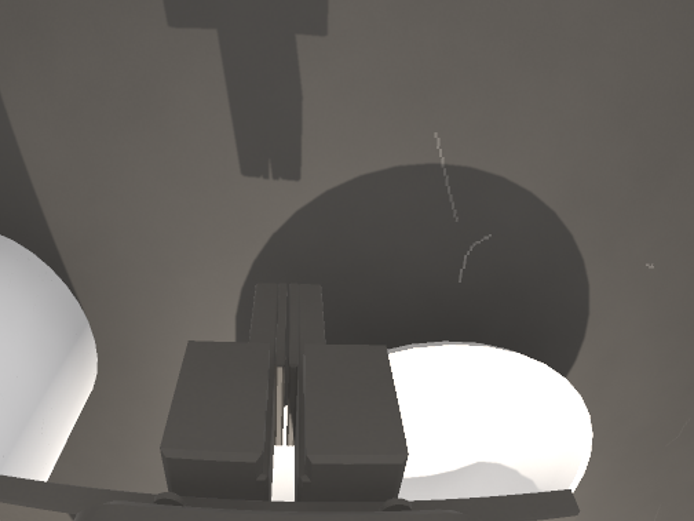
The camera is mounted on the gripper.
What's the depth to the bowl seen at (477, 425)?

Its depth is about 189 mm.

Please report the distance between the lens and the spot at pixel (667, 128).

Approximately 146 mm.

Quick one: the spot at pixel (588, 477) nearer the lens than the spot at pixel (183, 134)? Write 1 for yes and 0 for no.

0

What's the distance to the spot at pixel (76, 28) from the camera position?

126 mm, roughly.

